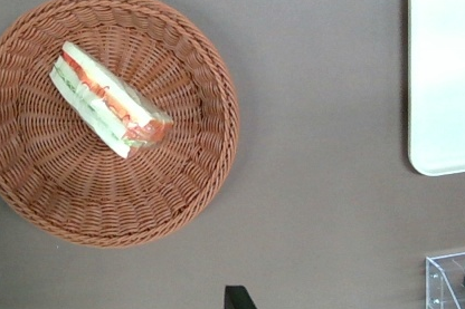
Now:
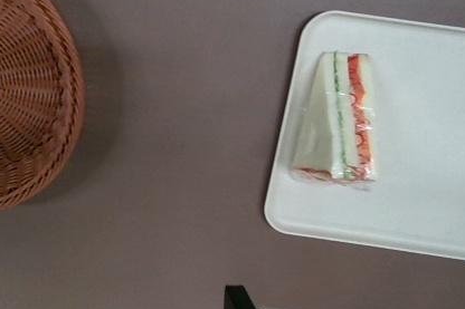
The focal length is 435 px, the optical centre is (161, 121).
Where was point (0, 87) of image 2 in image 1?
hidden
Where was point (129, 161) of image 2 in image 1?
[273, 151]
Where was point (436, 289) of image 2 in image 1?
out of view
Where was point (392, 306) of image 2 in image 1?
out of view
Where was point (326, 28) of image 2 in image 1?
out of view
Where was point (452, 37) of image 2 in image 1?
out of view
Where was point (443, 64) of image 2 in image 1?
out of view
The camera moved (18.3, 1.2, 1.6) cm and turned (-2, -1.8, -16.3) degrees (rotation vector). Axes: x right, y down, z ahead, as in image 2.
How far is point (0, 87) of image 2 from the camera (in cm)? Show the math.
In image 1: hidden, so can't triangulate
Depth by eye ≈ 50.0 cm
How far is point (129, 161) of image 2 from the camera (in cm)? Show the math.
In image 1: (273, 151)
Lens distortion: small
With the camera's turn undone = (273, 151) rotated by (2, 1.8, 16.3) degrees = (276, 168)
Shift in x = 276 - 129 = 147 px
Pixels from centre = 276 - 161 = 115 px
Depth = (focal length · move right - pixels from centre · move ahead) / shift = (435 · 18.3 - 115 · 1.6) / 147 = (7960.5 - 184) / 147 = 7776.5 / 147 = 52.9 cm
